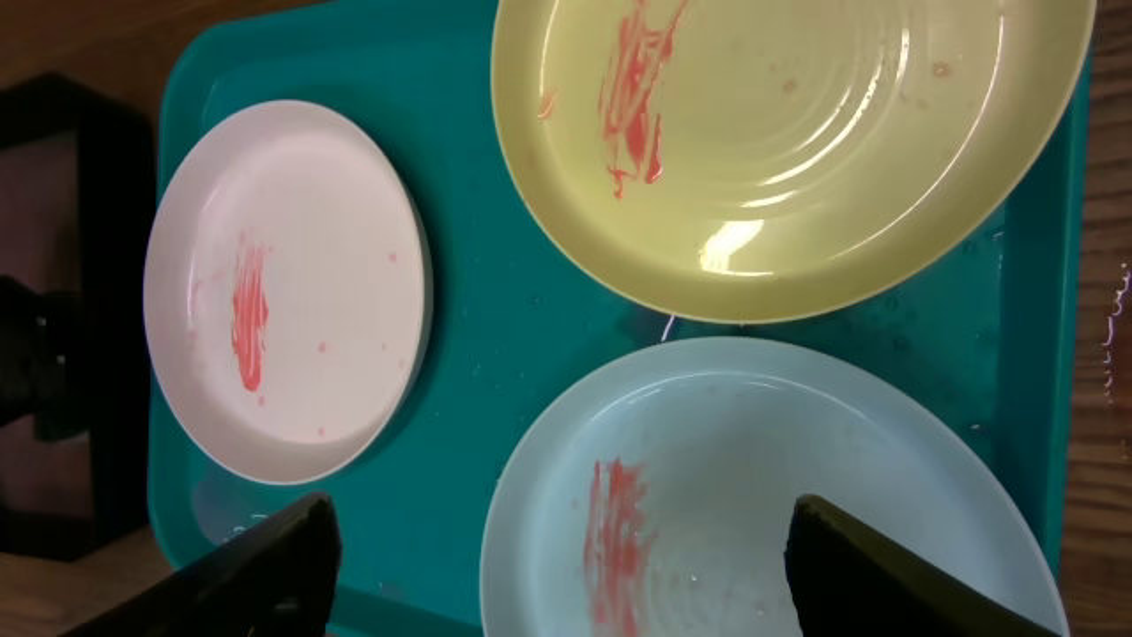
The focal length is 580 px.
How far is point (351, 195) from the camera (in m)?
0.28
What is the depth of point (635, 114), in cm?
22.1
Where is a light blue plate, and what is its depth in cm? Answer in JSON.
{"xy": [761, 514], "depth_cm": 20.7}
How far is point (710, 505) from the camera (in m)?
0.21
